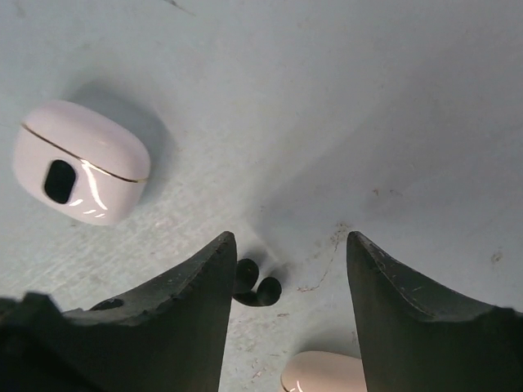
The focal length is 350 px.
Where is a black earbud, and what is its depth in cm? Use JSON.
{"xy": [263, 297], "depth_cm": 16.3}
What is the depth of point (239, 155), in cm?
15.6
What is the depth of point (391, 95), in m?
0.14
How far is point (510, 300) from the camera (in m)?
0.17
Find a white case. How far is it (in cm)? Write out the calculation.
Position in the image: (68, 135)
Opposite edges: (56, 209), (103, 116)
Apparent size = sqrt((103 - 56)**2 + (209 - 116)**2) = 104 px
True size ~ 4.3 cm
Depth = focal length * true size / apparent size = 350 * 4.3 / 104 = 14.5 cm
